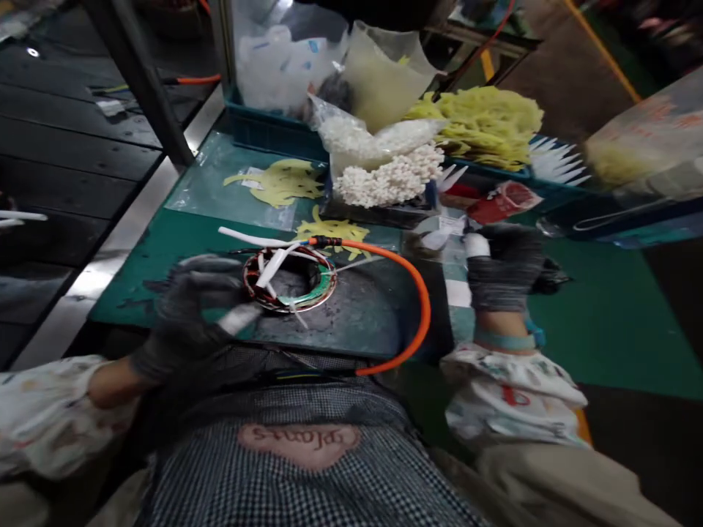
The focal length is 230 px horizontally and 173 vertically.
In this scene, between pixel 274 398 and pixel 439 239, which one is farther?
pixel 439 239

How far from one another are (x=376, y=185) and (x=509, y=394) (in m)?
0.363

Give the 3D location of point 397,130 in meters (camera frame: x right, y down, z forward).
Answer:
(0.054, -0.220, 0.307)

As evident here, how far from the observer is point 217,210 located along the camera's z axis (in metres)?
0.339

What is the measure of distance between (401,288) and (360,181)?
0.759ft

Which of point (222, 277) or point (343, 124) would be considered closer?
point (222, 277)

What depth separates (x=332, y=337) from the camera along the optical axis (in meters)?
0.329

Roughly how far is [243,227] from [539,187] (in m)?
0.577

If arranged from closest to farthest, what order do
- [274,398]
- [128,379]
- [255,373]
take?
[128,379] < [274,398] < [255,373]

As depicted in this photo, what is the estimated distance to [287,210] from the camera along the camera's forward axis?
38.9 centimetres

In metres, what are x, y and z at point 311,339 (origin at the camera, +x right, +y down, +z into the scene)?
(-0.057, 0.144, 0.319)

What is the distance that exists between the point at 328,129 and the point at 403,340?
0.400m

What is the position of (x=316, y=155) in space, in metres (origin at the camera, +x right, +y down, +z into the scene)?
(-0.070, -0.279, 0.445)

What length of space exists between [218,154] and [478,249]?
0.472 metres

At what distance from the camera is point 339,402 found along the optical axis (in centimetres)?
34.4

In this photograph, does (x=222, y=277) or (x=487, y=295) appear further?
(x=487, y=295)

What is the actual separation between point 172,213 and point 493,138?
53.3cm

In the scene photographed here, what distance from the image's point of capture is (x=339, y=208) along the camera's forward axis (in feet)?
1.302

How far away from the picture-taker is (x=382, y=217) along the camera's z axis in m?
0.429

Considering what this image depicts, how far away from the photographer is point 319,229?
0.392 meters

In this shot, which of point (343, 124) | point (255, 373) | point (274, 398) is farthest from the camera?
point (255, 373)

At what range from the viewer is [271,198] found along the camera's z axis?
384 millimetres

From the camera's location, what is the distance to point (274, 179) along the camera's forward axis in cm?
40.3
